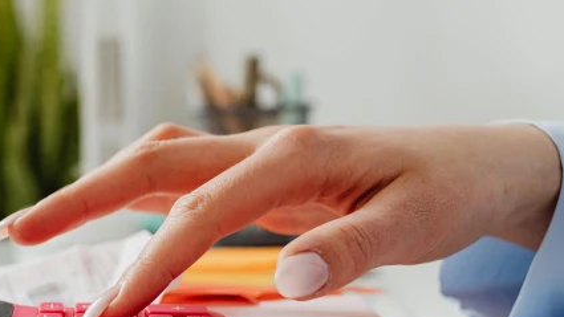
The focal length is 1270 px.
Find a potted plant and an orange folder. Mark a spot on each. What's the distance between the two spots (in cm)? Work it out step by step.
Potted plant: at (4, 105), depth ≈ 130.3 cm
Orange folder: at (232, 276), depth ≈ 66.5 cm
Gap in the image plane ≈ 23.5 cm
Depth gap = 130.3 - 66.5 = 63.8 cm
Total distance = sqrt(gap in the image plane^2 + depth gap^2) = sqrt(23.5^2 + 63.8^2) = 68.0 cm
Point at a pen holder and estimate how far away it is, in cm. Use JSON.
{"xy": [252, 117], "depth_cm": 98.3}
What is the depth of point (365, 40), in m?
1.055
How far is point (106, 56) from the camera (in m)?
1.161
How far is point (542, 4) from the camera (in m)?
0.835
